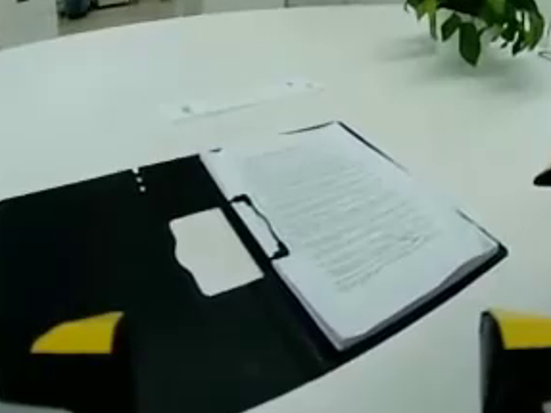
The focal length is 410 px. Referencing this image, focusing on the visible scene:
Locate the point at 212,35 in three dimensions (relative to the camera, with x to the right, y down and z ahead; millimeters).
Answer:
(-162, -414, 924)

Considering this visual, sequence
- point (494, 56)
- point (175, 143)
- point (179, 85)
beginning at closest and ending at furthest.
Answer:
point (175, 143) < point (179, 85) < point (494, 56)

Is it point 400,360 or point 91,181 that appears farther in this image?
point 91,181

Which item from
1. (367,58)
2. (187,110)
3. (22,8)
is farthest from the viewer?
(22,8)

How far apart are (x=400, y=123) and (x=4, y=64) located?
873mm

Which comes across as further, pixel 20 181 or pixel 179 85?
pixel 179 85

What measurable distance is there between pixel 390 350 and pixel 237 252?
16.7 cm

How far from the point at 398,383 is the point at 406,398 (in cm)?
1.5

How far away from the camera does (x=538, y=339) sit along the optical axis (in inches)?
3.50

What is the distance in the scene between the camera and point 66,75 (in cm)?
70.6

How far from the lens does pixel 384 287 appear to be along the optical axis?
33.9 centimetres

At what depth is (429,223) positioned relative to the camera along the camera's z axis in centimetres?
40.2

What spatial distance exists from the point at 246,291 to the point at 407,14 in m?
1.318

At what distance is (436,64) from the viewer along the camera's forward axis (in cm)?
85.4

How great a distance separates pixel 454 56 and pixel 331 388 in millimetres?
854

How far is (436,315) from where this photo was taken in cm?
33.0

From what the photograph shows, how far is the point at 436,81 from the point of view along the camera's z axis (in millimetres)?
759

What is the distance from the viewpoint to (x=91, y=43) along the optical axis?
871 millimetres

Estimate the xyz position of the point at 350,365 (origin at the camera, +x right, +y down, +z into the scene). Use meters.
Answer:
(0.055, 0.126, 0.295)

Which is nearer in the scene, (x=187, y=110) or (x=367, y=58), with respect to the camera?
(x=187, y=110)

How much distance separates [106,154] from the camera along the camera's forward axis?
1.646 ft

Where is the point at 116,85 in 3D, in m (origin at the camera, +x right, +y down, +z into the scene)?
(-0.292, -0.208, 0.669)

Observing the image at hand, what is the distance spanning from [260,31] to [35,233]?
79.7 cm
